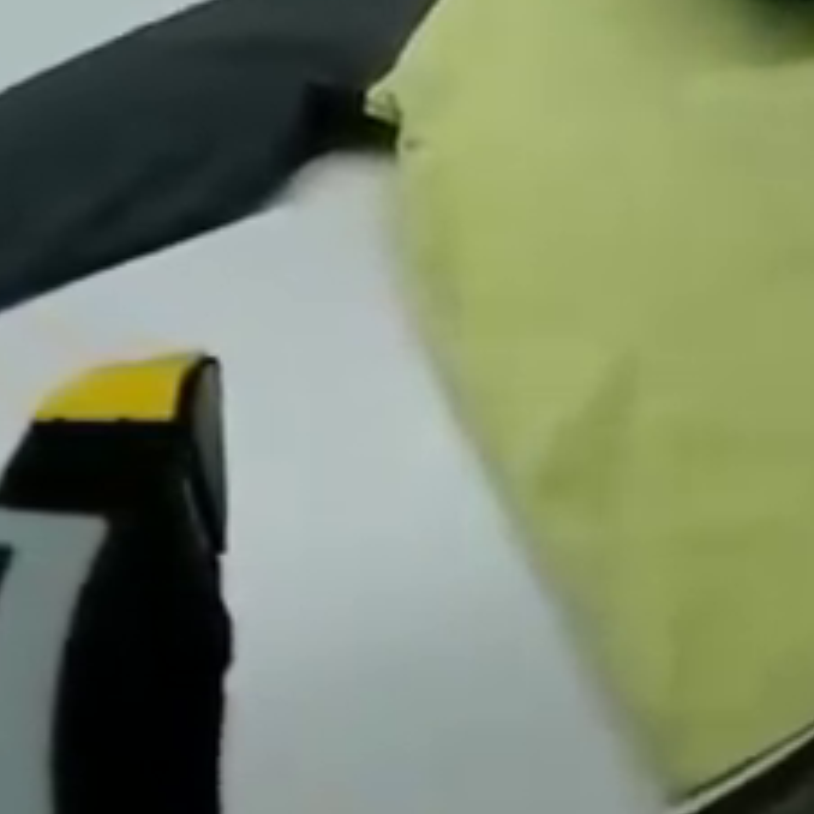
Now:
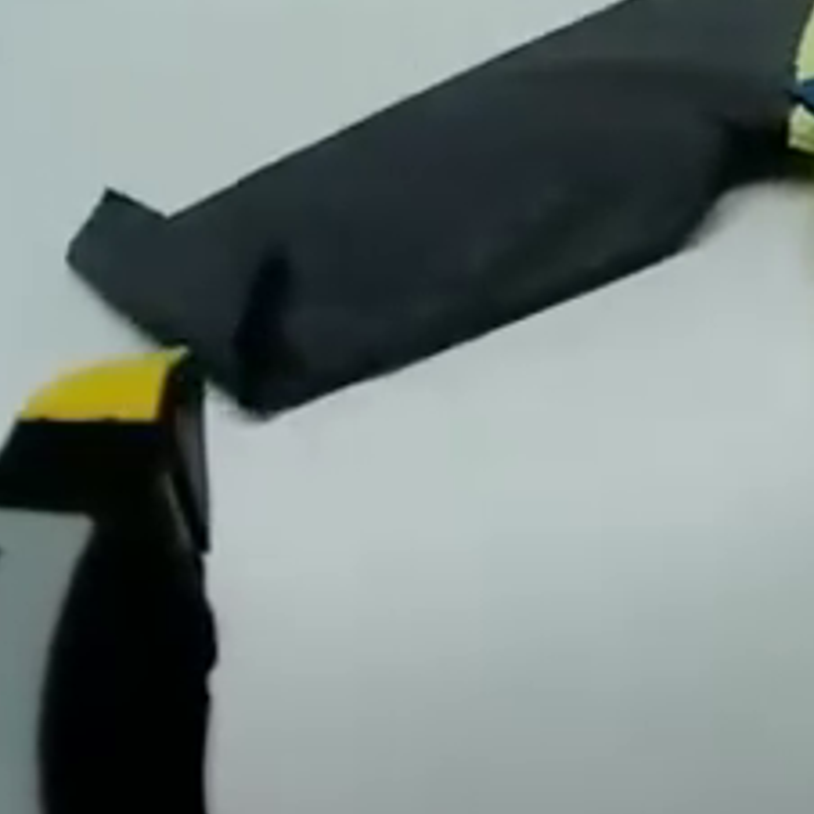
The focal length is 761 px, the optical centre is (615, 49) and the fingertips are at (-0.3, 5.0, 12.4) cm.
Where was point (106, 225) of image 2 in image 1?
out of view
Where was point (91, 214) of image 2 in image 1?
out of view
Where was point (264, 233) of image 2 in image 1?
out of view
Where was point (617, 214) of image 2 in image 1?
[193, 177]
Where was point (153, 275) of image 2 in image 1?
out of view
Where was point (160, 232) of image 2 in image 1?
out of view
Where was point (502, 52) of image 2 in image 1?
[143, 25]
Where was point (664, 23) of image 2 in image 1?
out of view
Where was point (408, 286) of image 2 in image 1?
[6, 240]
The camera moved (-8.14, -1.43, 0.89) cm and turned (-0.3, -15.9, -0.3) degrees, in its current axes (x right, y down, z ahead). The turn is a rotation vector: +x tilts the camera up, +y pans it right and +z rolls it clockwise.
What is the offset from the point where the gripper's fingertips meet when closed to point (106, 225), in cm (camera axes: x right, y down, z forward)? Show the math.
Same point in image 1: out of view, so can't triangulate
Depth by eye ≈ 23.5 cm
Right of the camera ≈ -19.3 cm
Down from the camera ≈ 6.6 cm
Offset = (right, down, depth) - fingertips = (-19.3, 6.6, 23.5) - (-0.3, 5.0, 12.4) = (-19.0, 1.6, 11.1) cm
Between the fingers? no
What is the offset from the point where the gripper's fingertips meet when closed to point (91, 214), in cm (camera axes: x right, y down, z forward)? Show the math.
Same point in image 1: out of view, so can't triangulate
Depth by eye ≈ 24.7 cm
Right of the camera ≈ -21.0 cm
Down from the camera ≈ 6.6 cm
Offset = (right, down, depth) - fingertips = (-21.0, 6.6, 24.7) - (-0.3, 5.0, 12.4) = (-20.7, 1.6, 12.3) cm
Between the fingers? no
